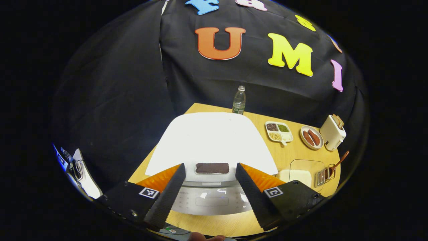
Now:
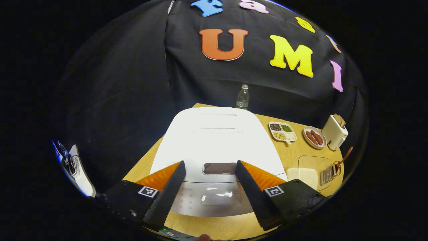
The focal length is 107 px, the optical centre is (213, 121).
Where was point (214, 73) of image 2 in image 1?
[211, 73]
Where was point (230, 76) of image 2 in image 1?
[228, 76]
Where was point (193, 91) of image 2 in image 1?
[190, 91]
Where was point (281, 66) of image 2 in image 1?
[279, 65]
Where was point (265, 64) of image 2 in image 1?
[263, 63]
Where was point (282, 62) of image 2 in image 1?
[280, 61]
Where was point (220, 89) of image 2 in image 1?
[217, 89]
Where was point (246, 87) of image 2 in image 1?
[242, 89]
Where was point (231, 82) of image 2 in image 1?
[229, 82]
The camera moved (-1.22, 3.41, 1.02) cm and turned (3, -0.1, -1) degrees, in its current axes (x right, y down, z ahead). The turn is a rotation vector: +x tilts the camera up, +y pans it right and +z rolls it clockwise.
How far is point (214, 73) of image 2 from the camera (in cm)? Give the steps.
Match in image 1: (211, 73)
Lens distortion: too large to triangulate
Depth ≈ 60.3 cm
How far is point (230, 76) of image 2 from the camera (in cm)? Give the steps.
Match in image 1: (228, 76)
Lens distortion: too large to triangulate
Depth ≈ 59.1 cm
